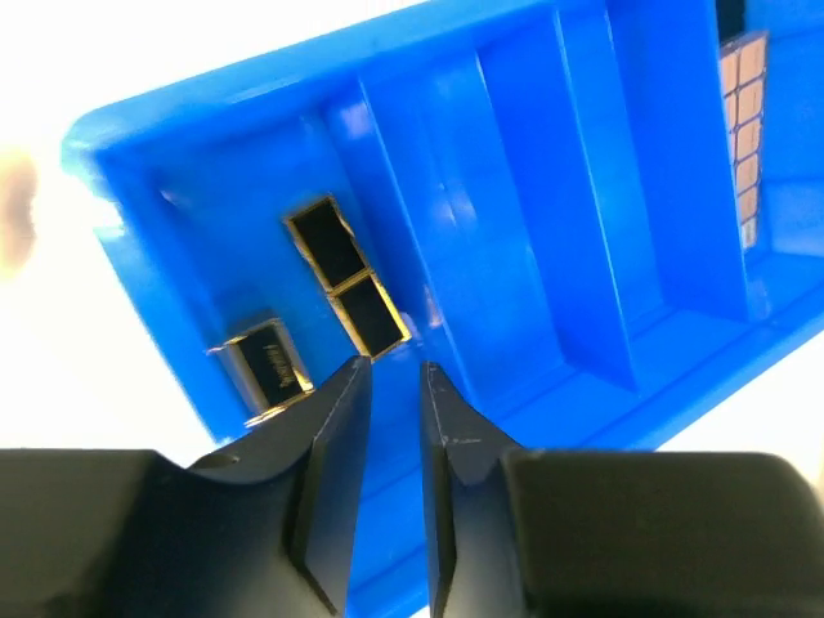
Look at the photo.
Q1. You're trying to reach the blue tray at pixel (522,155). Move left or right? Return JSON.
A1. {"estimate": "right"}

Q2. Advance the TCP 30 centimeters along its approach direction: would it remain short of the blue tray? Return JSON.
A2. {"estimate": false}

